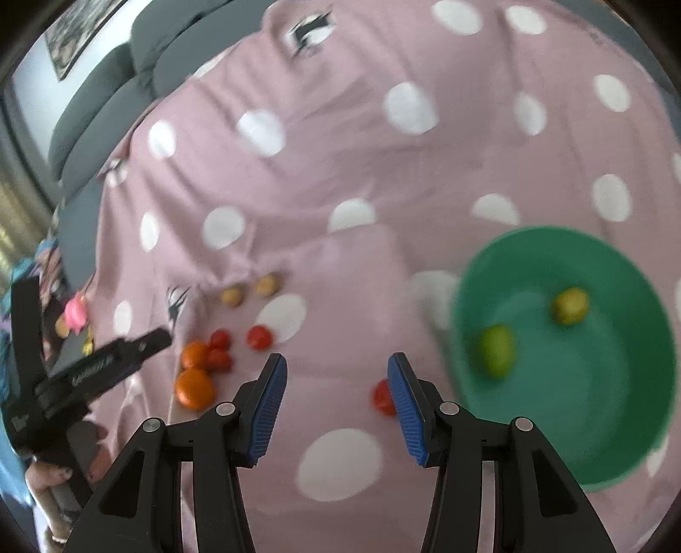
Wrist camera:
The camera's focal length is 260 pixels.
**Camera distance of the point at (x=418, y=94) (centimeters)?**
25 cm

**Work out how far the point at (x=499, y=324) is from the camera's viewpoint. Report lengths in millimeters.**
187 mm

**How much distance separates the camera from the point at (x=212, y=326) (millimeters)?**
336 mm

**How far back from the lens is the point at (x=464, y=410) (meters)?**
0.07 m

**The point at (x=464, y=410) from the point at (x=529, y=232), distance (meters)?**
0.18 m

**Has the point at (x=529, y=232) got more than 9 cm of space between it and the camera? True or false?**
True

